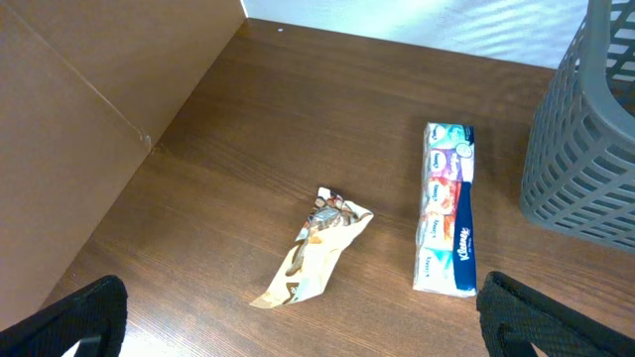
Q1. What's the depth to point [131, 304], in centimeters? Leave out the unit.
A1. 52.2

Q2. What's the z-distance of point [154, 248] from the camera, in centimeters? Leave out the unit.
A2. 56.3

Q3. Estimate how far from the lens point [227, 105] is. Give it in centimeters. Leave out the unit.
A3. 69.3

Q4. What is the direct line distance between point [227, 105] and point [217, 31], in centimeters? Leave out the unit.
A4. 19.7

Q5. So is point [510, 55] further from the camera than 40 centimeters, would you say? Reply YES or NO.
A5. YES.

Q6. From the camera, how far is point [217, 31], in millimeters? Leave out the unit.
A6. 746

